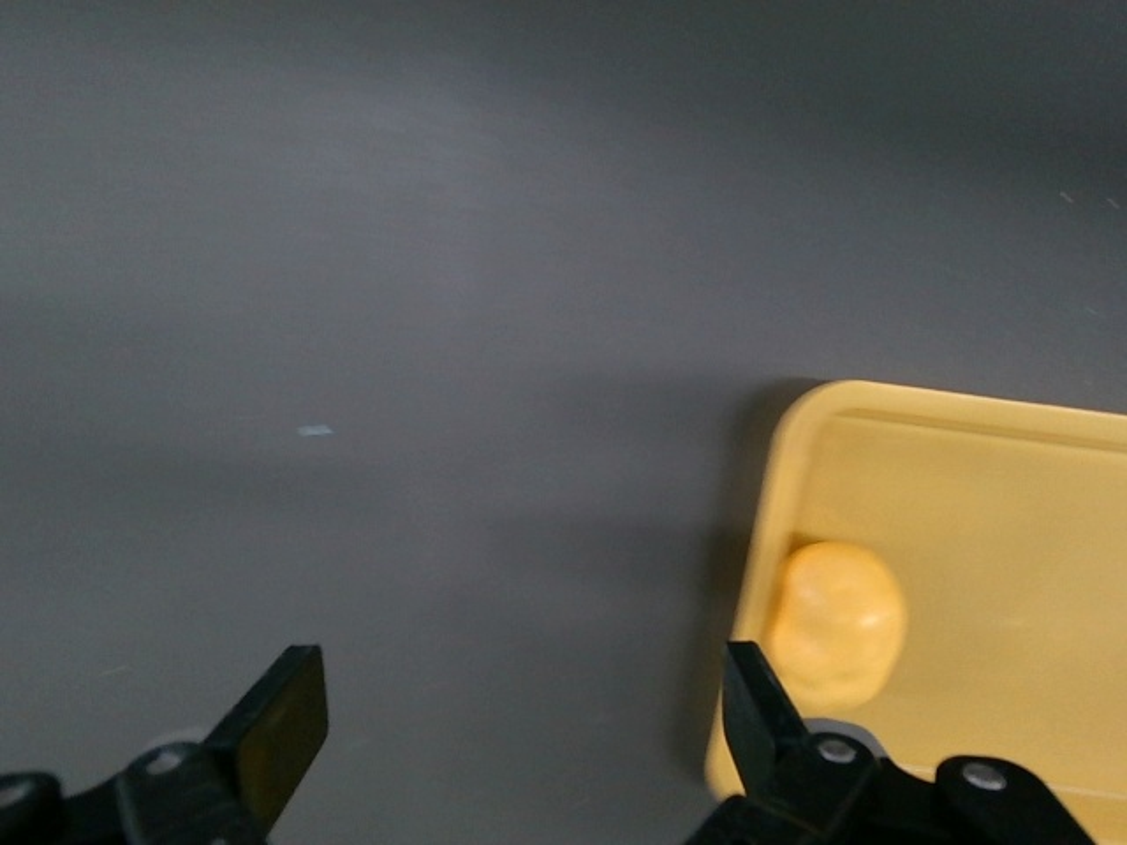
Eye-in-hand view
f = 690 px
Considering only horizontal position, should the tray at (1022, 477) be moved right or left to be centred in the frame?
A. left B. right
A
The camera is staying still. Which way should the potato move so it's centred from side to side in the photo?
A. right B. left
B
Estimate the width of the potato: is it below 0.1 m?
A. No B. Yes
B
